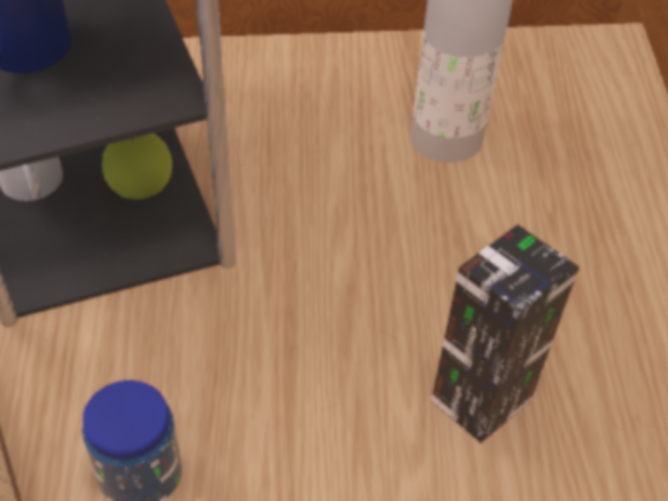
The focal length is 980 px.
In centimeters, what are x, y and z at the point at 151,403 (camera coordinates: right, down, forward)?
(-16.3, 13.6, 85.5)

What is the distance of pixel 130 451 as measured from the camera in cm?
82.2

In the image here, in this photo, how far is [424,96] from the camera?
117.5cm

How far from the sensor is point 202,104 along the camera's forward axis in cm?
94.8

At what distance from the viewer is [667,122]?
1280 millimetres

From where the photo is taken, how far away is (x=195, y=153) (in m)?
1.228

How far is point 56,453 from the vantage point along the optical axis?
0.936 meters

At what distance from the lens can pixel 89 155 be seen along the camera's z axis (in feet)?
3.968

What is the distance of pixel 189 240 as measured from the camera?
44.07 inches

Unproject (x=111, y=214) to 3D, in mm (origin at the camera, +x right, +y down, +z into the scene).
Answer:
(-264, -44, 1143)

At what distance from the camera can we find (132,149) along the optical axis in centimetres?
110.9

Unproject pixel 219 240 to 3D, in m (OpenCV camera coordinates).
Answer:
(-0.127, -0.012, 1.070)
